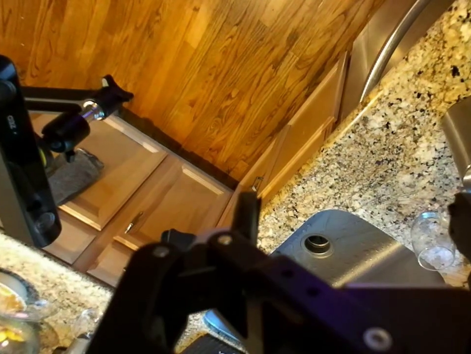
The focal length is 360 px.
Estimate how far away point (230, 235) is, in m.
0.117
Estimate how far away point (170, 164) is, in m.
1.855
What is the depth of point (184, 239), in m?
1.556
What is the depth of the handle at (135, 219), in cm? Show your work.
Actual size: about 12.1 cm
Opposite edges: (125, 233), (142, 211)
Size in pixels = sqrt((142 - 125)^2 + (233 - 211)^2) = 28 px
Distance from the camera = focal length * actual size / size in pixels = 360 * 12.1 / 28 = 155.6 cm
